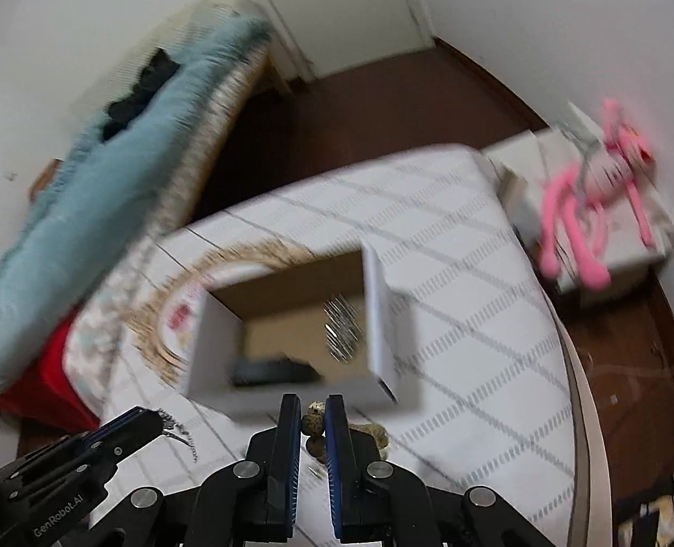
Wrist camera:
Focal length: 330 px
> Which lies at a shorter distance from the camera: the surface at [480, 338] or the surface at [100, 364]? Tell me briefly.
the surface at [480, 338]
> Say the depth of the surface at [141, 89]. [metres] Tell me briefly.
About 1.175 meters from the camera.
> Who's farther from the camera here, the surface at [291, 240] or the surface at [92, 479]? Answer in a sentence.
The more distant is the surface at [291, 240].
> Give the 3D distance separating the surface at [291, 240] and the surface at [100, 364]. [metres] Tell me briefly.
About 0.387 meters, straight-line.
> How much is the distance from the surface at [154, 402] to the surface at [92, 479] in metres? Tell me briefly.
About 0.296 meters apart.
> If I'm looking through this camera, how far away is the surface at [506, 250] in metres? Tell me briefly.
Looks like 0.305 meters.
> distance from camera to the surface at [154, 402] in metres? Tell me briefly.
0.350 meters or so.
